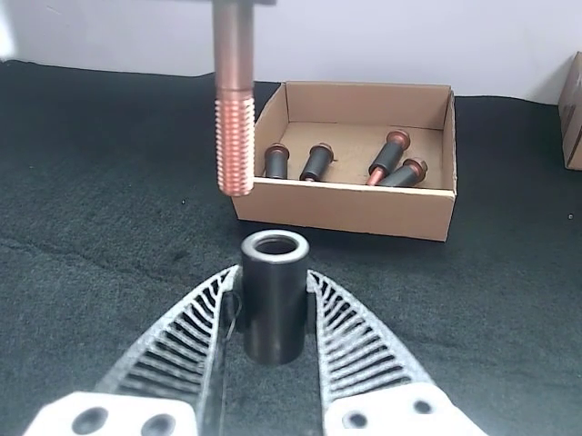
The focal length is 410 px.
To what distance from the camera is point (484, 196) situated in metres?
0.312

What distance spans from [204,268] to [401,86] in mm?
232

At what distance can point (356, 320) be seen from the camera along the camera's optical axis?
107 millimetres

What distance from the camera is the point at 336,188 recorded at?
0.268m

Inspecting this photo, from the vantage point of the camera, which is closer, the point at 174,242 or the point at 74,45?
the point at 174,242

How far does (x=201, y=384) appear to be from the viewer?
0.282 feet

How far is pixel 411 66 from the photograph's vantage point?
1.408 feet

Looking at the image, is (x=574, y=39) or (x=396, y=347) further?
(x=574, y=39)

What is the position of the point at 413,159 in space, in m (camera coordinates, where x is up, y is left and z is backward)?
(0.040, -0.095, -0.313)

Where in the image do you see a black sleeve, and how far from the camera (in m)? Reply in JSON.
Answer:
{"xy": [273, 304], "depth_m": 0.117}

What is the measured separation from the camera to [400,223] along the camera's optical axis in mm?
278

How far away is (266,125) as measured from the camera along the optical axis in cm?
36.2

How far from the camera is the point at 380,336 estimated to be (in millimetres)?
99

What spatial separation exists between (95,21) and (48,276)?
38.4cm

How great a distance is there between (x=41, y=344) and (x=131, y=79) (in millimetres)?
397

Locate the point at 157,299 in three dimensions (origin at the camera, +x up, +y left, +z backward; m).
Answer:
(-0.058, 0.086, -0.275)

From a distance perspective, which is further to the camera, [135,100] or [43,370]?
[135,100]

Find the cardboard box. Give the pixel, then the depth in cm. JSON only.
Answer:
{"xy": [350, 206], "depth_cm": 27.7}

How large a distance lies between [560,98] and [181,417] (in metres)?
0.445
